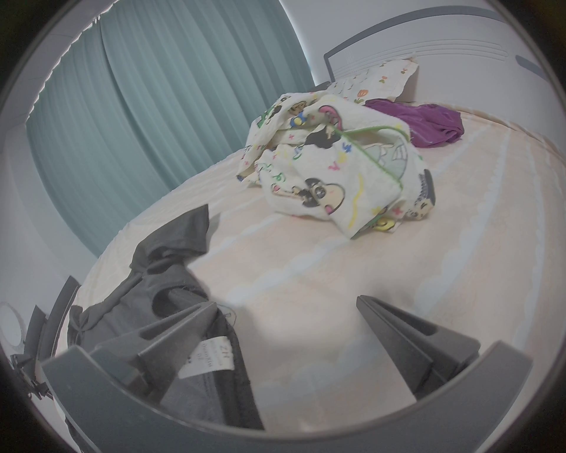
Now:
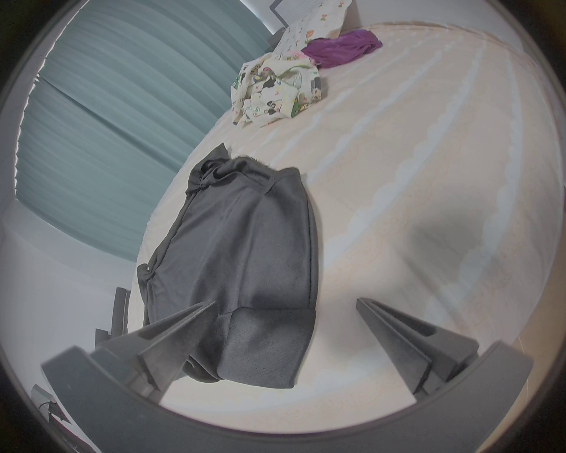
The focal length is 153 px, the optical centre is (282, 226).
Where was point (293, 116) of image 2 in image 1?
[356, 236]
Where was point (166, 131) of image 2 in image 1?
[177, 143]
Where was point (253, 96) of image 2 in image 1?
[281, 150]
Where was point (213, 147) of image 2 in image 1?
[205, 192]
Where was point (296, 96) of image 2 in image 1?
[389, 203]
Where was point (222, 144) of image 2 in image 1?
[205, 207]
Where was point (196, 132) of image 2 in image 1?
[206, 158]
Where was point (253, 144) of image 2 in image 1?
[251, 254]
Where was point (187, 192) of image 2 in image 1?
[132, 268]
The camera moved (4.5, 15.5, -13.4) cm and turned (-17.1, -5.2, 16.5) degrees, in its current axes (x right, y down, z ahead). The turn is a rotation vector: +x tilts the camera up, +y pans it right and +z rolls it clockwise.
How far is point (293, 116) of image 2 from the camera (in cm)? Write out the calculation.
Match in image 1: (356, 236)
Lens distortion: too large to triangulate
Depth ≈ 23.7 cm
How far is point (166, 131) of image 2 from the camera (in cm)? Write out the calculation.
Match in image 1: (177, 143)
Lens distortion: too large to triangulate
Depth ≈ 105.8 cm
